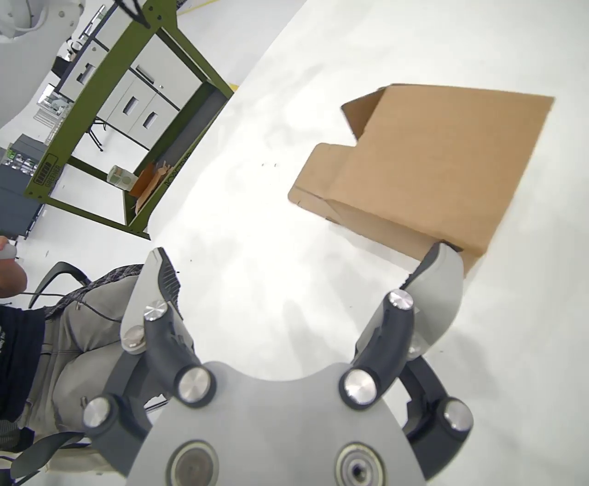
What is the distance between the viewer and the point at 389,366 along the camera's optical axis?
0.06 m

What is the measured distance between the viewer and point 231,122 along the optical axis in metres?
0.39

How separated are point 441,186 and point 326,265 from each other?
12.6cm

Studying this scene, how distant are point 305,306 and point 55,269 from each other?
0.87 m

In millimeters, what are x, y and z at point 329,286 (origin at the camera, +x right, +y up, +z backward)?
(42, -49, -204)

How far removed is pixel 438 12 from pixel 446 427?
366 mm

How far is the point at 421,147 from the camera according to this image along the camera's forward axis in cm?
11.4

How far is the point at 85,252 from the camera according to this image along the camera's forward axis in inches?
88.31

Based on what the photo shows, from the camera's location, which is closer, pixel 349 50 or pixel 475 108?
pixel 475 108

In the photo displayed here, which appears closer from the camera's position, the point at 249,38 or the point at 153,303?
the point at 153,303

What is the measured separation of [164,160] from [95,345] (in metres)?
0.71

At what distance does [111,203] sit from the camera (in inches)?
88.14

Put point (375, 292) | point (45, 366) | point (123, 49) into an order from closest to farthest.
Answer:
point (375, 292), point (45, 366), point (123, 49)

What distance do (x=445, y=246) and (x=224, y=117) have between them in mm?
431

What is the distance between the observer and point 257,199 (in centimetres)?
29.5

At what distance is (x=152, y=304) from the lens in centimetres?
8.4

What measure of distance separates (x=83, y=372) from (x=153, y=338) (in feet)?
2.08

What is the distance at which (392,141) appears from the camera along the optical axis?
12.5 cm

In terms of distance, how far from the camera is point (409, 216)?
0.352 feet

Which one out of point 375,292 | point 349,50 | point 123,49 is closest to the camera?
point 375,292

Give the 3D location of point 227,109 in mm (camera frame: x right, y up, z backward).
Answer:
(-106, 234, -415)

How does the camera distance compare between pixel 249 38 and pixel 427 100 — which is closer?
pixel 427 100

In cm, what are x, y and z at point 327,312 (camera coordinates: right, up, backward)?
(4.0, -7.1, -19.7)
